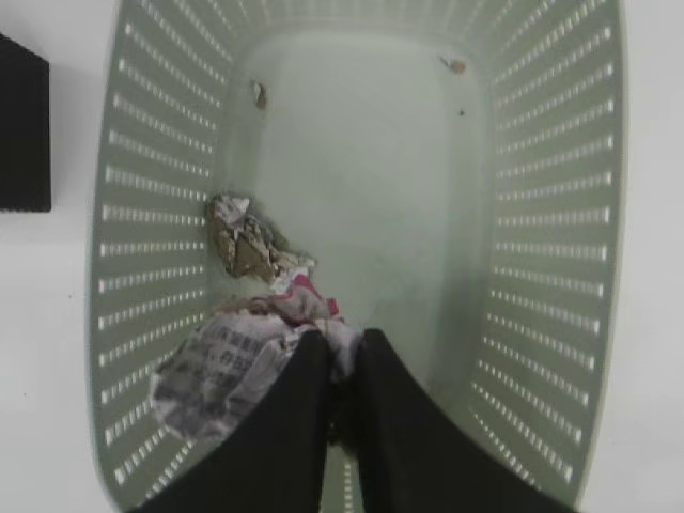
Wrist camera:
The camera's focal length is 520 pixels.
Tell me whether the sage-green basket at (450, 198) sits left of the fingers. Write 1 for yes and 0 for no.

0

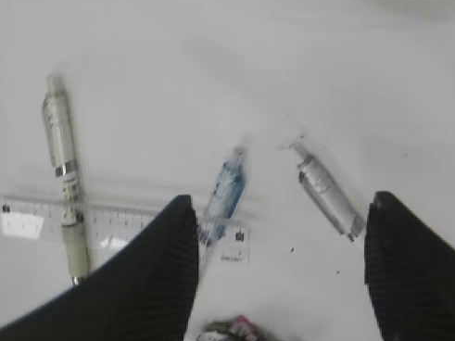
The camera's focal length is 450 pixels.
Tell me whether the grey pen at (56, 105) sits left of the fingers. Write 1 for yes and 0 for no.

1

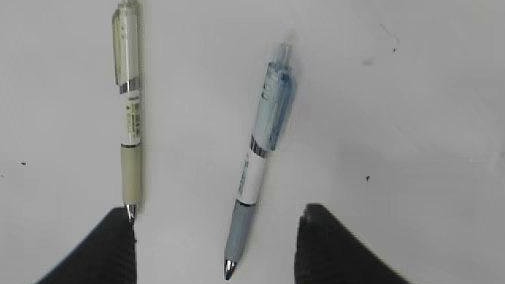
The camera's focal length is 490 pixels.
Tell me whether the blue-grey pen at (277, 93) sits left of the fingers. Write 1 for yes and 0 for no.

0

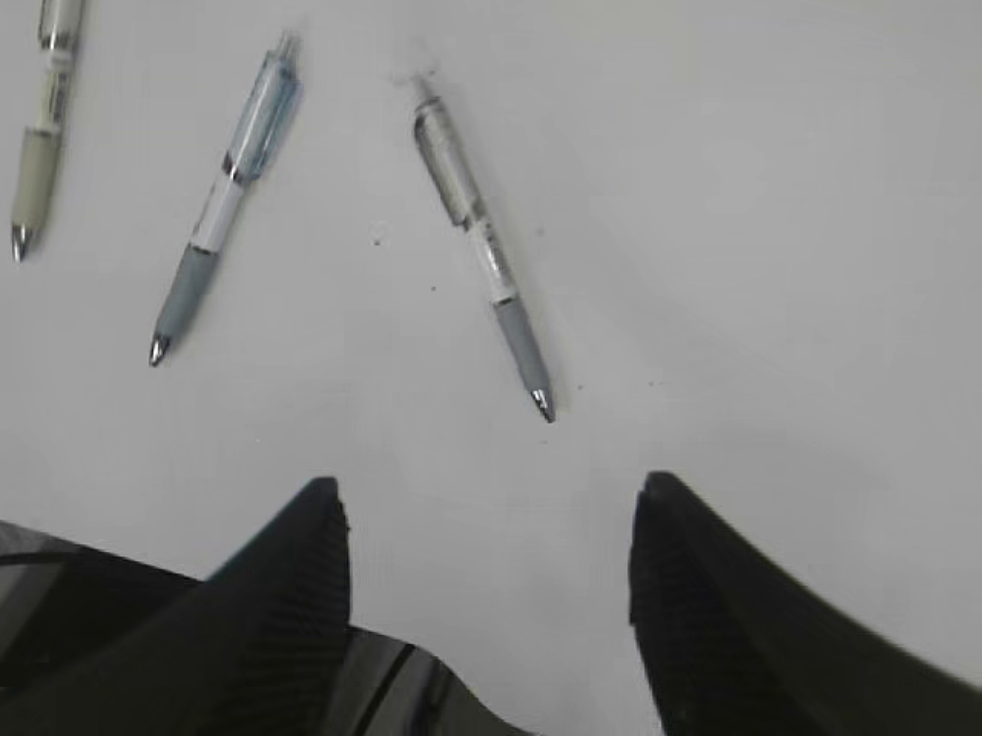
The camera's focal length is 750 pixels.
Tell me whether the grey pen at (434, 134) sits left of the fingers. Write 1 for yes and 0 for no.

1

